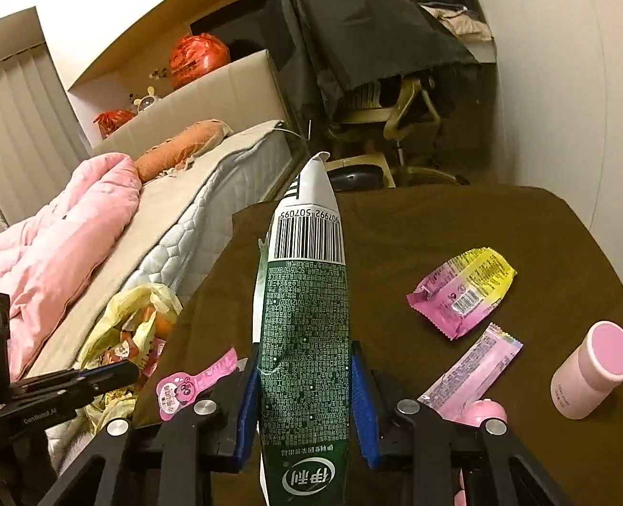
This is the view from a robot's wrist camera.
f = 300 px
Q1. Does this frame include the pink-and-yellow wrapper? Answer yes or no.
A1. Yes

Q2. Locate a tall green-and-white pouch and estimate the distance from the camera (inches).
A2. column 305, row 363, 3.8 inches

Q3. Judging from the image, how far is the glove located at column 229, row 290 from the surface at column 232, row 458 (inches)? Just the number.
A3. Glove not found

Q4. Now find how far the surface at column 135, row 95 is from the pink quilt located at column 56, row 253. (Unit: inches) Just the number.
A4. 78.2

